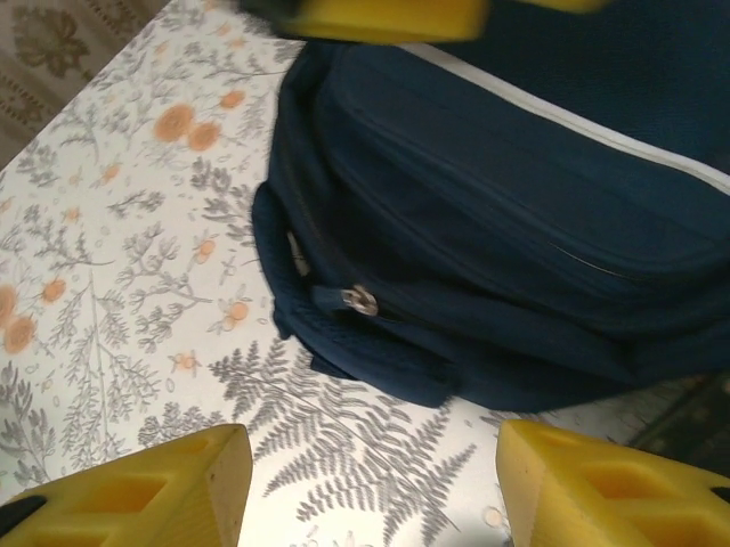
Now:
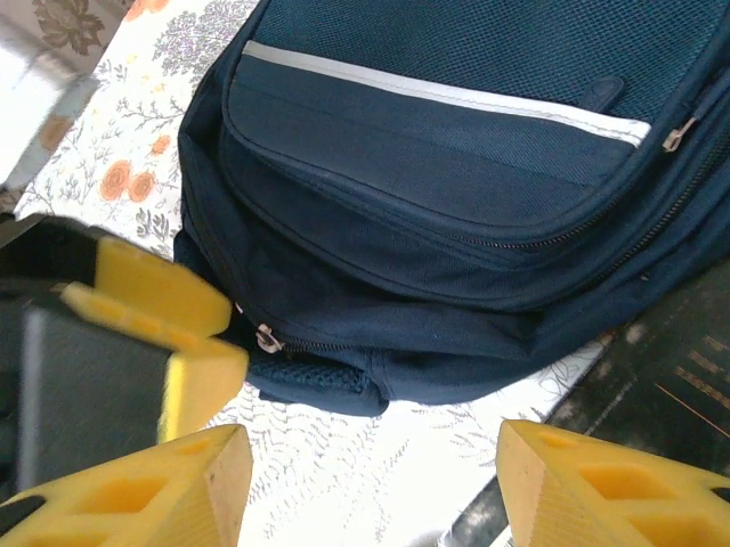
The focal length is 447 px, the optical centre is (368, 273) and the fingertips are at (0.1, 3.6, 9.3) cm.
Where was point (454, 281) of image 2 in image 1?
[556, 295]
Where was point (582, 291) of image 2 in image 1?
[680, 334]
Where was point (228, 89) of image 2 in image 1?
[341, 59]
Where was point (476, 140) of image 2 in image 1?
[603, 173]
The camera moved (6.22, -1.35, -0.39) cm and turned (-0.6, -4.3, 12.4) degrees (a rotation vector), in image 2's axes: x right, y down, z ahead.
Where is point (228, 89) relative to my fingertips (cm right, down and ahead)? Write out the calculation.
Match in image 1: (341, 59)
Lens distortion: small
With the camera's turn undone = (341, 59) rotated by (0.6, 4.3, -12.4) degrees = (328, 62)
Parallax in x = 328 - 228 = 100 px
Pixels from centre = 328 - 368 = -40 px
Depth = (focal length * move right - pixels from centre * move ahead) / parallax = (447 * 6.22 - (-40) * (-0.39)) / 100 = (2780.34 - 15.6) / 100 = 2764.74 / 100 = 27.6 cm
Right of the camera = (x - centre x) * depth / focal length = (228 - 368) * 27.6 / 447 = -8.6 cm
Down from the camera = (y - centre y) * depth / focal length = (89 - 273) * 27.6 / 447 = -11.4 cm
From the fingertips = (right, down, depth) - fingertips = (-8.6, -11.4, 27.6) - (0.1, 3.6, 9.3) = (-8.7, -15.0, 18.3) cm
If I closed now, would that point be between the fingertips? no
